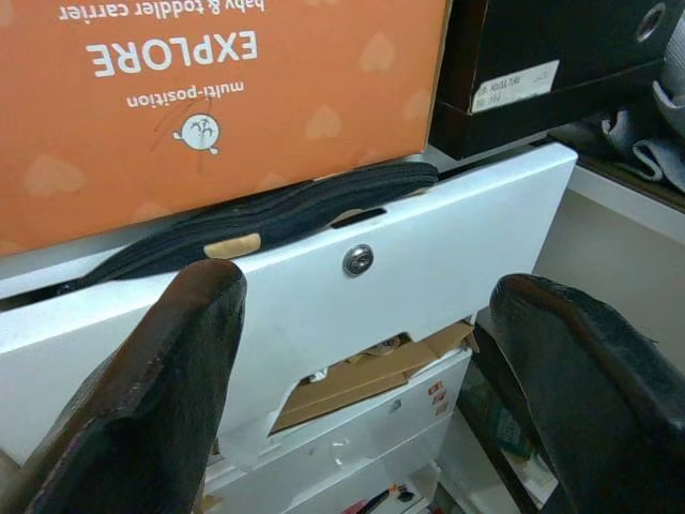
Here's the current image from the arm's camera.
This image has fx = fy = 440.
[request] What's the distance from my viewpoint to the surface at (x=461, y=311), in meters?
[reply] 0.387
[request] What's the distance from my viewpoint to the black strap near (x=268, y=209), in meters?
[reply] 0.238
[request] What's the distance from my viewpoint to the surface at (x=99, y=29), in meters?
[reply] 0.157
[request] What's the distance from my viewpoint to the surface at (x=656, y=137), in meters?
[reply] 0.337
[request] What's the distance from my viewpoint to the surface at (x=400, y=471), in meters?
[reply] 0.689
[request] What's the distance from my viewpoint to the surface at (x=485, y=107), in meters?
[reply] 0.252
